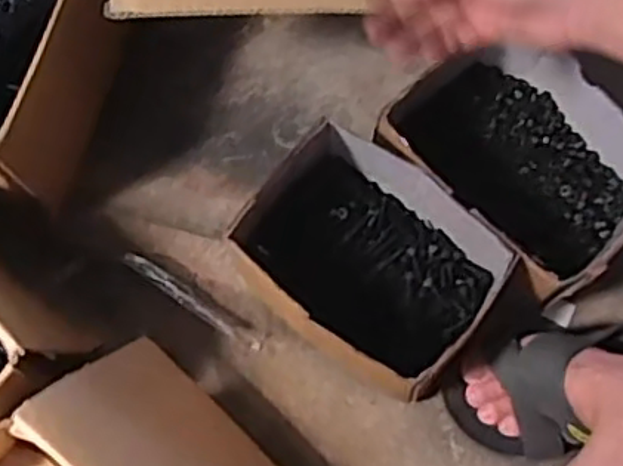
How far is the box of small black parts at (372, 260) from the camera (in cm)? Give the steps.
Edges: (266, 180), (470, 344)
Physical size ≈ 21.4 cm
Size in pixels = sqrt((470 - 266)^2 + (344 - 180)^2) = 262 px
Focal length ≈ 850 px
Depth = focal length * physical size / size in pixels = 850 * 21.4 / 262 = 69.4 cm
